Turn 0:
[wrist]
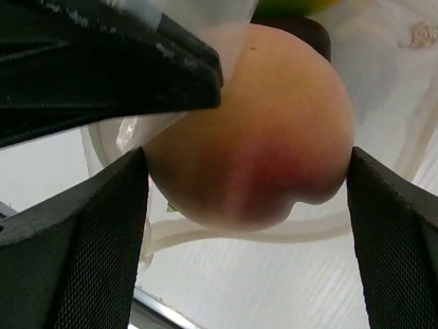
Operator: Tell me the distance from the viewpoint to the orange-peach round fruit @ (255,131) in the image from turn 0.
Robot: The depth at the orange-peach round fruit @ (255,131) in the image from turn 0 is 11.9 centimetres.
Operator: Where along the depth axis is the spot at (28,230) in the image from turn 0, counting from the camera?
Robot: The distance from the camera to the spot at (28,230) in the image from turn 0 comes out to 8.4 centimetres.
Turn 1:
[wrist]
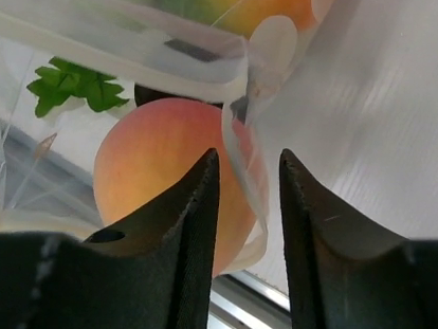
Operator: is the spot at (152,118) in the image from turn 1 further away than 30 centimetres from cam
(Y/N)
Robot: N
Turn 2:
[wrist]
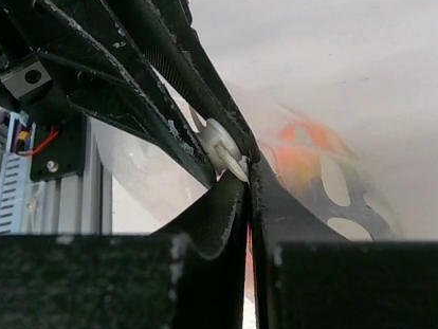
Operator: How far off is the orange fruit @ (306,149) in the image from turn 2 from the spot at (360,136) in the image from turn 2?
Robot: The distance of the spot at (360,136) in the image from turn 2 from the orange fruit @ (306,149) in the image from turn 2 is about 6.4 centimetres.
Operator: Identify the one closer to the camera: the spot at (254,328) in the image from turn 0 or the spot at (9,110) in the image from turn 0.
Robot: Out of the spot at (254,328) in the image from turn 0 and the spot at (9,110) in the image from turn 0, closest to the camera is the spot at (9,110) in the image from turn 0.
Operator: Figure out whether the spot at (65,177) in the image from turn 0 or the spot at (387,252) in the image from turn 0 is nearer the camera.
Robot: Of the spot at (65,177) in the image from turn 0 and the spot at (387,252) in the image from turn 0, the one nearer the lens is the spot at (387,252) in the image from turn 0.
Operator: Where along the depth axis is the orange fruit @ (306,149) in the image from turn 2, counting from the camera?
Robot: By my estimate, the orange fruit @ (306,149) in the image from turn 2 is 45.4 centimetres from the camera.
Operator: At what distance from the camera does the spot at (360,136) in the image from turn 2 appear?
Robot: The depth of the spot at (360,136) in the image from turn 2 is 45.4 centimetres.
